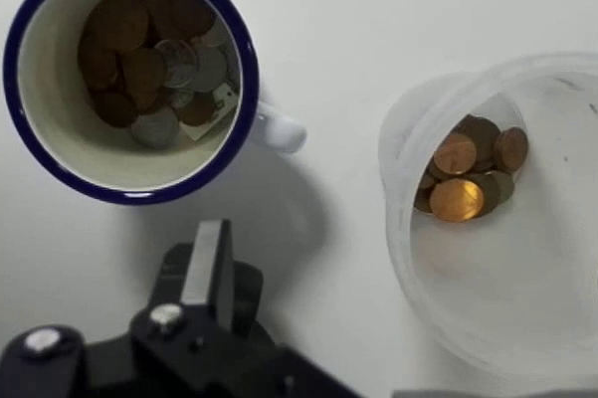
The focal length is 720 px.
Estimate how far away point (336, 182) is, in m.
0.352
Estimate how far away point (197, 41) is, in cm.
32.8
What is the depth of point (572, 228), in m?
0.357
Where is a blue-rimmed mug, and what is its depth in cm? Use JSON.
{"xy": [89, 152], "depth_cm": 29.1}
